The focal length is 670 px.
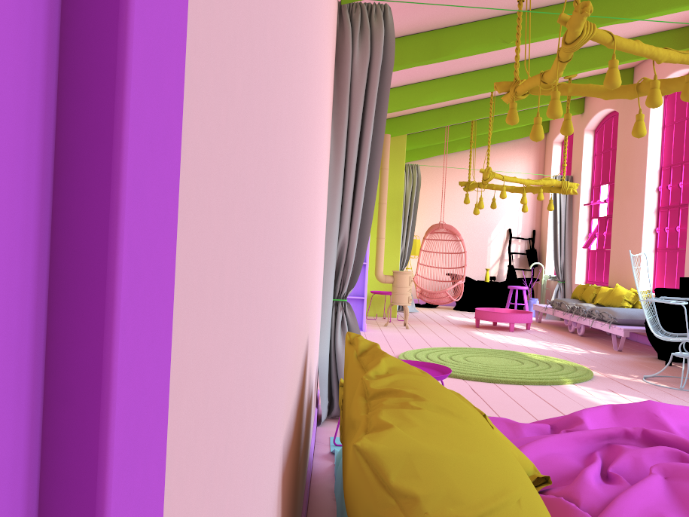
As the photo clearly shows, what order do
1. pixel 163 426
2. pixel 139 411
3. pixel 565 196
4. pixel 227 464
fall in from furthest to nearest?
1. pixel 565 196
2. pixel 227 464
3. pixel 163 426
4. pixel 139 411

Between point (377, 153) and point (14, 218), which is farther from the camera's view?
point (377, 153)

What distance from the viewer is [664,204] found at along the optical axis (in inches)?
374

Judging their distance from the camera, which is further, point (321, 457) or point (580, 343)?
point (580, 343)

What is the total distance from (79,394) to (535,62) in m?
8.71

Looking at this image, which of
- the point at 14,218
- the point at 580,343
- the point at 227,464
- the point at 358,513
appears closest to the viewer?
the point at 14,218

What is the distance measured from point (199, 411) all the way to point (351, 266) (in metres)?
4.03

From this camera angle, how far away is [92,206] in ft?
0.70

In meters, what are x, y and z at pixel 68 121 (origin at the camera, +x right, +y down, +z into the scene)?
(-0.09, -0.04, 0.21)

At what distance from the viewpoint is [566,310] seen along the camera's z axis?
1027cm

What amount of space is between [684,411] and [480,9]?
410 centimetres

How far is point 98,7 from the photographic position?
0.70 ft

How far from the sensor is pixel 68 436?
0.22 meters

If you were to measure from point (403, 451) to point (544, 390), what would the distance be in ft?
15.5

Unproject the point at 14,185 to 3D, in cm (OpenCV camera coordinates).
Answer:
(-9, -2, 19)

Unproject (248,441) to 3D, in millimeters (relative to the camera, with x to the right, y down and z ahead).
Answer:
(-94, 178, 650)

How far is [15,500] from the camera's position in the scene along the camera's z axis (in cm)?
20

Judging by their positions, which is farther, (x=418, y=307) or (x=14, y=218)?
(x=418, y=307)

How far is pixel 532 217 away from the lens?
571 inches

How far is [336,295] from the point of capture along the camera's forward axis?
4458 mm

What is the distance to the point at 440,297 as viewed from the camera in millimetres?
10454

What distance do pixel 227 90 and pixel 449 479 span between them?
101 centimetres

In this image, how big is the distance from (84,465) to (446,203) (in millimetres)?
14501
